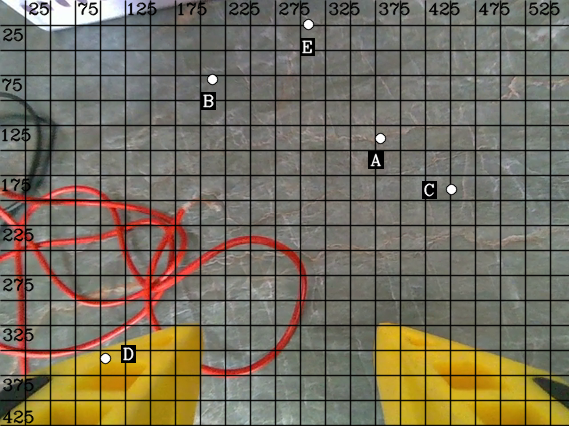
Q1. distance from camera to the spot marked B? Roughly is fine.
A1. 20 cm.

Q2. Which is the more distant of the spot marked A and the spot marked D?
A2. The spot marked A.

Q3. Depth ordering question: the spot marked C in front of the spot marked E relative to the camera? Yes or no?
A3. Yes.

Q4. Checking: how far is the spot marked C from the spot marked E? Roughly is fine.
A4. 12 cm.

